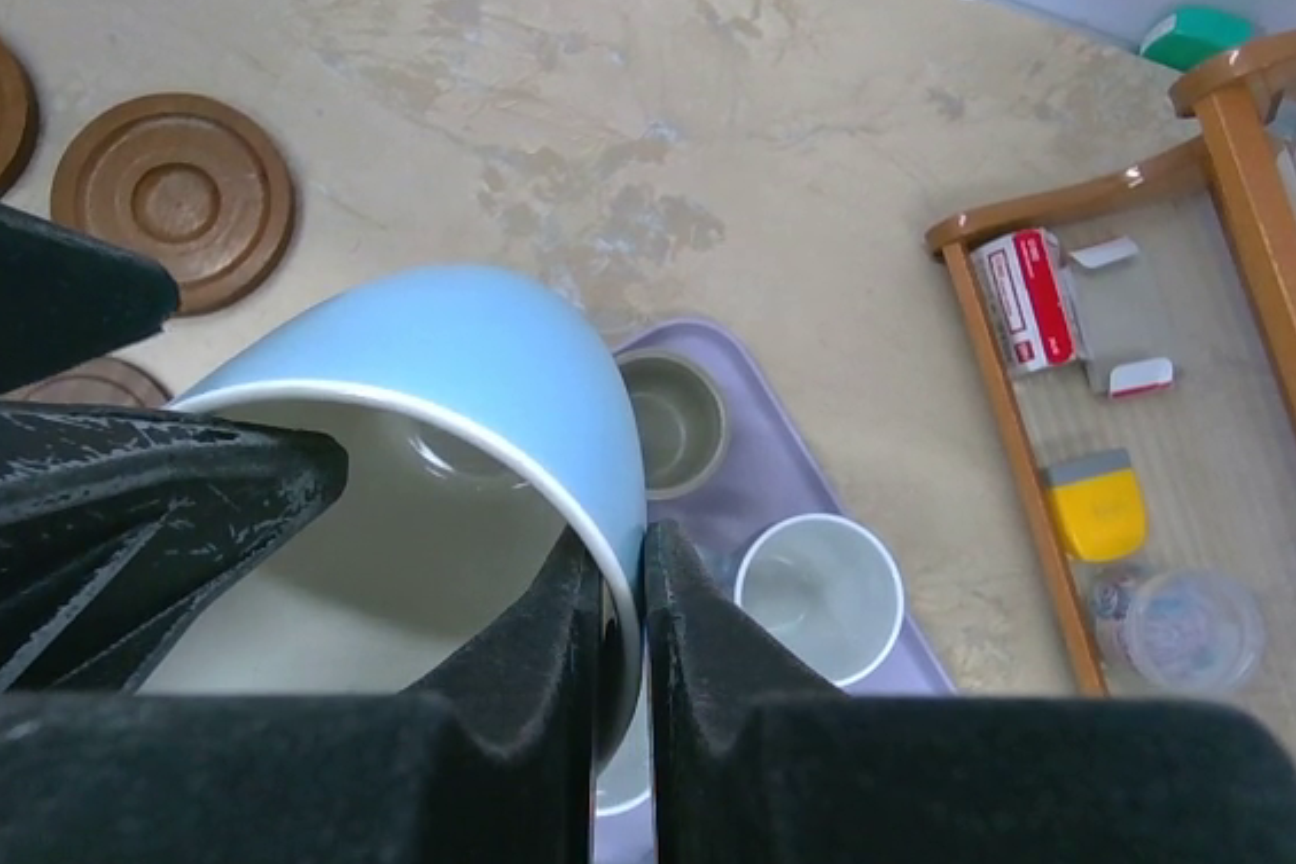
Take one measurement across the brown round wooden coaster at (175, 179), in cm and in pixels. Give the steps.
True span ≈ 11.1 cm
Opposite edges: (90, 124), (276, 259)
Apparent span = √((276 - 90)² + (259 - 124)²) = 230 px
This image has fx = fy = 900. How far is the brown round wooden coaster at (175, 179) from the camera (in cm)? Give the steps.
Depth = focal length · true span / apparent span = 900 · 11.1 / 230 = 43.4 cm
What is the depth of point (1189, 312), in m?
0.484
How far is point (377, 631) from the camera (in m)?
0.178
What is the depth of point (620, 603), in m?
0.122
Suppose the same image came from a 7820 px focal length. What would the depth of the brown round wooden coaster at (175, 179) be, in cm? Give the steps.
Depth = focal length · true span / apparent span = 7820 · 11.1 / 230 = 377.4 cm
